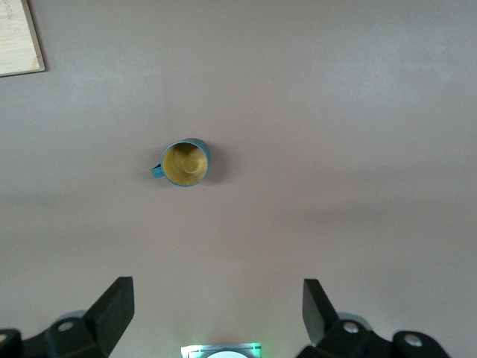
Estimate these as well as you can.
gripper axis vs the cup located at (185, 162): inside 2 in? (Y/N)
N
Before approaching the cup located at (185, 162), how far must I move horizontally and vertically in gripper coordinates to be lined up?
Move the gripper 9.8 cm left and 4.5 cm up.
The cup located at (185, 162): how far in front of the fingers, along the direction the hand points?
Estimated 43.7 cm.
